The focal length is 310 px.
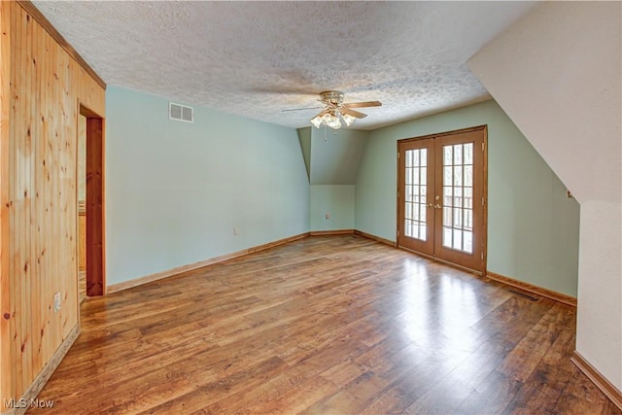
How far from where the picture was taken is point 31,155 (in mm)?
1894

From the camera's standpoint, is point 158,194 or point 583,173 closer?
point 583,173

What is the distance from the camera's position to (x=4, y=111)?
5.30 ft

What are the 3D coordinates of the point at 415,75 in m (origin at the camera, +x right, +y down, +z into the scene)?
(1.06, -1.34, 3.10)

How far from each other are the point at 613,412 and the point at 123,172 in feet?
15.1

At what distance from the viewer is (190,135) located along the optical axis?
4.32 m

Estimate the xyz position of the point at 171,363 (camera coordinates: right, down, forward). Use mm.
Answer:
(-994, 1115, 2182)

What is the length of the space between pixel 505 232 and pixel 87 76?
4950 mm

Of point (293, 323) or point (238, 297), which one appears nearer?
point (293, 323)

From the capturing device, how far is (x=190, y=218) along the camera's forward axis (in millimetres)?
4387

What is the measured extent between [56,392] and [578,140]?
367 cm

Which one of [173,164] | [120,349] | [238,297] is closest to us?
[120,349]

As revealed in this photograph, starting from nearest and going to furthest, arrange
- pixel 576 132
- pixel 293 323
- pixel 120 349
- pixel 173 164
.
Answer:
pixel 576 132 → pixel 120 349 → pixel 293 323 → pixel 173 164

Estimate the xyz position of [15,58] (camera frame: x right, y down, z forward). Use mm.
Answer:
(-1644, -826, 1701)

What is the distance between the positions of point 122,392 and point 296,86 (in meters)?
3.10

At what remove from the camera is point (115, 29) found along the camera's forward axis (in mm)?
2213

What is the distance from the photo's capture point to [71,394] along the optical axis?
6.09 feet

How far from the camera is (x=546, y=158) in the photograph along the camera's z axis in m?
2.41

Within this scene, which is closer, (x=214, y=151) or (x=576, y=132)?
(x=576, y=132)

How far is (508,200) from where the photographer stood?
3869mm

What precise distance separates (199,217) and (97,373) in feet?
8.70

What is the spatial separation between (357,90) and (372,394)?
3071 millimetres

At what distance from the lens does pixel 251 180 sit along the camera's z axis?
17.6 ft
